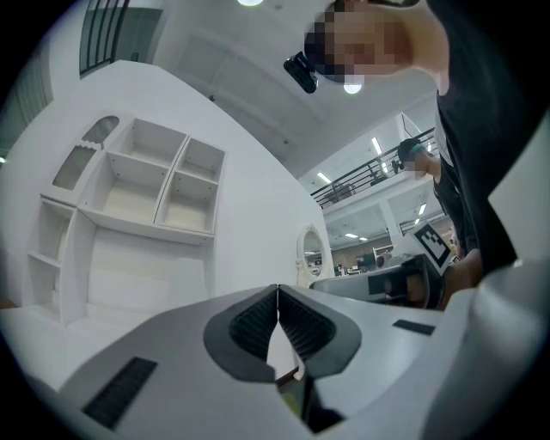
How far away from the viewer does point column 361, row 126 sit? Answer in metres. Looking through the camera, point column 361, row 126 is about 3.37 metres away.
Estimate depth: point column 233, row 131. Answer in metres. The camera sees point column 233, row 131 at a depth of 1.31 metres.
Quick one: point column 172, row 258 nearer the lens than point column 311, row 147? Yes.
